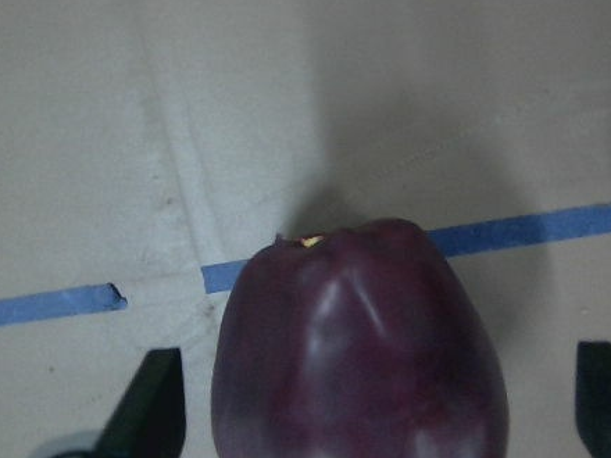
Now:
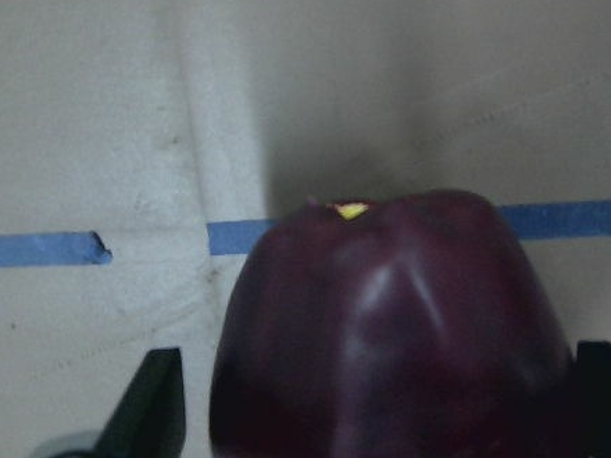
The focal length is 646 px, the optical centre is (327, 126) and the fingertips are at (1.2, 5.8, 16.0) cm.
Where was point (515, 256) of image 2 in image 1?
[439, 265]
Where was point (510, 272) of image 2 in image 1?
[434, 278]
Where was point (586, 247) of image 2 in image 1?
[512, 256]
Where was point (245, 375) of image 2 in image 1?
[233, 380]
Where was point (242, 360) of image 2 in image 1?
[231, 368]
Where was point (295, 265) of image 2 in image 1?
[267, 288]
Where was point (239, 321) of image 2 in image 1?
[228, 337]
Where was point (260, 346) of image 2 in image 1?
[244, 355]
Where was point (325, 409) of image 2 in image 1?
[295, 397]
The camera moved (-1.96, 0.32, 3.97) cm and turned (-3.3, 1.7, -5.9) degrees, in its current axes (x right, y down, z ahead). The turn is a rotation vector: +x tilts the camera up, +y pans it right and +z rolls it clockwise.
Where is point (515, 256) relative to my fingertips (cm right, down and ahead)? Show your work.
Match in image 1: (439, 265)
Lens distortion: small
With the camera's turn undone = (439, 265) rotated by (3.3, -1.7, 5.9) degrees = (406, 236)
Shift in x = 406 - 515 = -109 px
Pixels from centre = 406 - 327 = 79 px
Depth = (focal length * move right - pixels from centre * move ahead) / shift = (646 * (-1.96) - 79 * 3.97) / (-109) = (-1266.16 - 313.63) / (-109) = -1579.79 / (-109) = 14.5 cm
Right of the camera = (x - centre x) * depth / focal length = (515 - 327) * 14.5 / 646 = 4.2 cm
Down from the camera = (y - centre y) * depth / focal length = (256 - 126) * 14.5 / 646 = 2.9 cm
Offset = (right, down, depth) - fingertips = (4.2, 2.9, 14.5) - (1.2, 5.8, 16.0) = (3.0, -2.9, -1.5) cm
Would closing now pinch that exact spot? no
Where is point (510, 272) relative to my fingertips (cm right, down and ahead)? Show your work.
Match in image 1: (434, 278)
Lens distortion: small
With the camera's turn undone = (434, 278) rotated by (3.3, -1.7, 5.9) degrees = (399, 248)
Shift in x = 399 - 510 = -111 px
Pixels from centre = 399 - 327 = 72 px
Depth = (focal length * move right - pixels from centre * move ahead) / shift = (646 * (-1.96) - 72 * 3.97) / (-111) = (-1266.16 - 285.84) / (-111) = -1552 / (-111) = 14.0 cm
Right of the camera = (x - centre x) * depth / focal length = (510 - 327) * 14.0 / 646 = 4.0 cm
Down from the camera = (y - centre y) * depth / focal length = (272 - 126) * 14.0 / 646 = 3.2 cm
Offset = (right, down, depth) - fingertips = (4.0, 3.2, 14.0) - (1.2, 5.8, 16.0) = (2.8, -2.6, -2.0) cm
Would closing now pinch that exact spot? no
